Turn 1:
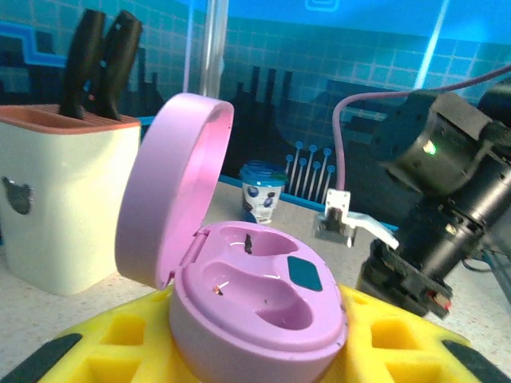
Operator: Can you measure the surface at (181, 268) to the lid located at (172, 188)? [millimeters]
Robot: It's about 21 mm.
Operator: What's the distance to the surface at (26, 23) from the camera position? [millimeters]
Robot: The depth is 431 mm.
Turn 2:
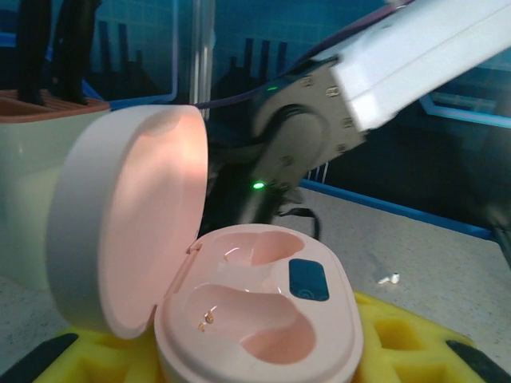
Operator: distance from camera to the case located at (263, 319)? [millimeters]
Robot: Around 60 mm.
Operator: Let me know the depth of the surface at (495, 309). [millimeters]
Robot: Estimated at 411 mm.
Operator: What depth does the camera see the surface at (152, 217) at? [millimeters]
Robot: About 75 mm from the camera.
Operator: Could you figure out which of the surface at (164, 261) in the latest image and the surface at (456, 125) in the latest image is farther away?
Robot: The surface at (456, 125) in the latest image is the farther one.
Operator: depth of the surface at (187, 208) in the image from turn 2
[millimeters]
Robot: Roughly 90 mm from the viewpoint.
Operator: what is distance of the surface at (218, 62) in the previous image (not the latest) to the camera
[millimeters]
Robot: Estimated at 811 mm.
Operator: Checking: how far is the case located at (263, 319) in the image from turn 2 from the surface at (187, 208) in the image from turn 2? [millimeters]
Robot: My estimate is 42 mm.
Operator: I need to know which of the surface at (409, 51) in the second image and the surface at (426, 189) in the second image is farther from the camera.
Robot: My answer is the surface at (426, 189) in the second image.
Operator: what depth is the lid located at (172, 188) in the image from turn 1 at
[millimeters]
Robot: That's 57 mm.
